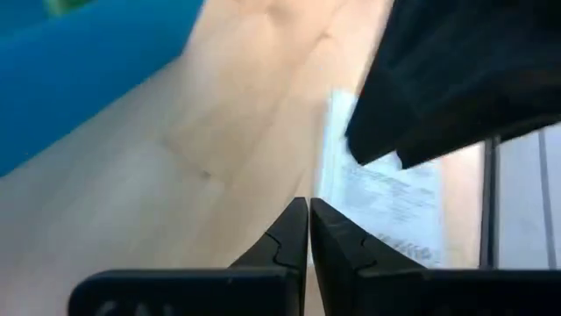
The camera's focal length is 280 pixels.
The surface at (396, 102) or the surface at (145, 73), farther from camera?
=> surface at (145, 73)
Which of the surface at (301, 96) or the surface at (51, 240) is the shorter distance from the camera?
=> surface at (51, 240)
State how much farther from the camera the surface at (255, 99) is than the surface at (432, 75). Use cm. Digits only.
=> 10.9
